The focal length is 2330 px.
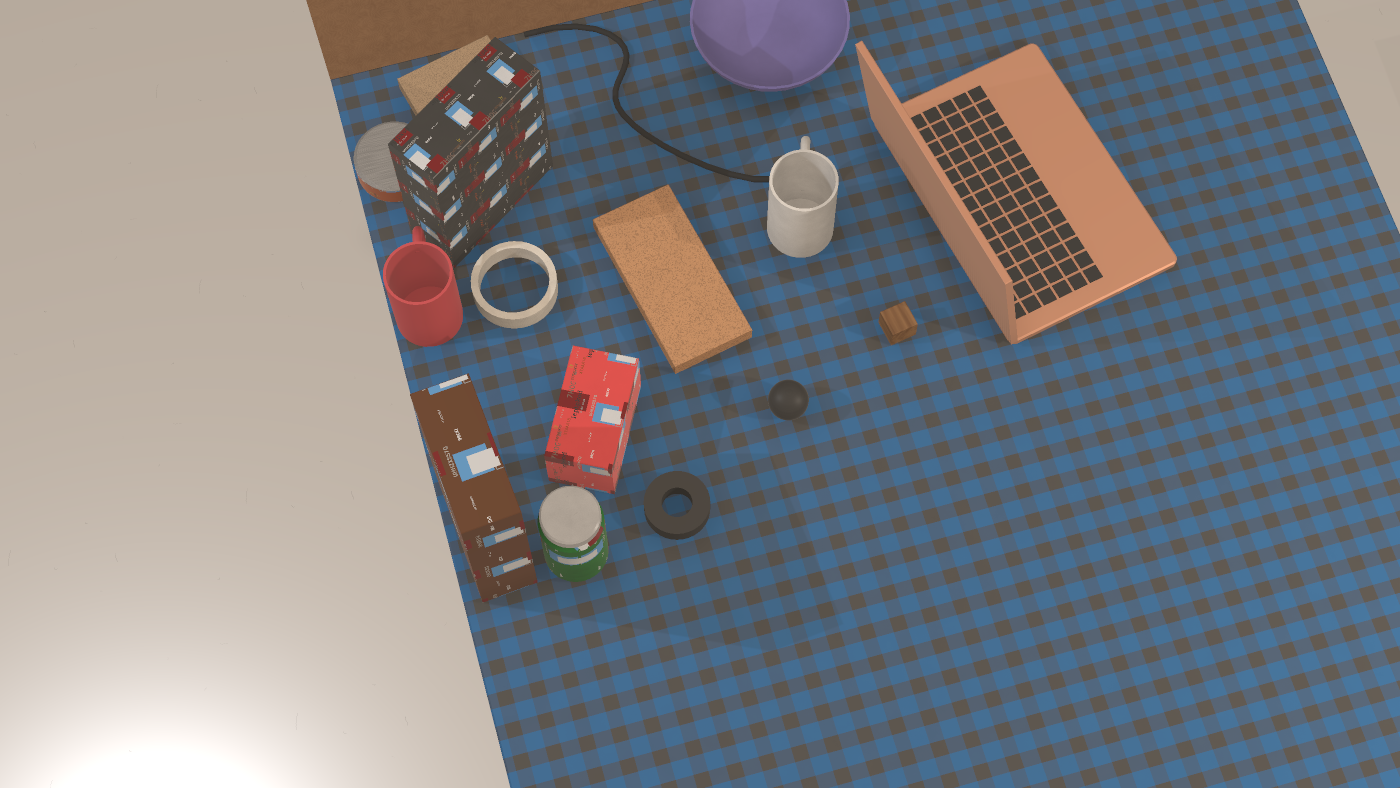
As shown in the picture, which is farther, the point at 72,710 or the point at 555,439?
the point at 72,710

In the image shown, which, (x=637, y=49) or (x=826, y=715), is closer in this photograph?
(x=826, y=715)

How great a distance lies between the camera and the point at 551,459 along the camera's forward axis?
2357 millimetres

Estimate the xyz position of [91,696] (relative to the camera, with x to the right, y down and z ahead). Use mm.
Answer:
(-853, 424, 3264)

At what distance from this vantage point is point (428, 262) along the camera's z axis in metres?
2.445

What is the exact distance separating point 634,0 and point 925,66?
615mm

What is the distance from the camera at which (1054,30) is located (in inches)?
103.17

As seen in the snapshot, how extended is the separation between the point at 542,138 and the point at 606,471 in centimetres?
38.1

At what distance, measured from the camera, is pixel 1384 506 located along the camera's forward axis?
2.408 m

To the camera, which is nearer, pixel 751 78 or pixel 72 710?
pixel 751 78

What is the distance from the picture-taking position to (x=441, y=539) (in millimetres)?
3348

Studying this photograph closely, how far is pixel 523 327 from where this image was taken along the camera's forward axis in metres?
2.487

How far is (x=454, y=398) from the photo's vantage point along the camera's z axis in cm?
221.9

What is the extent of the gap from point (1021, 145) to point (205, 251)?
1466mm

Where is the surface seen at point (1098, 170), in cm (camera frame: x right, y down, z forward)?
(43.5, -24.4, 254.1)

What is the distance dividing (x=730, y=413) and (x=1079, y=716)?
47.6 cm

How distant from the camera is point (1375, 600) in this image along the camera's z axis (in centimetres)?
237.0
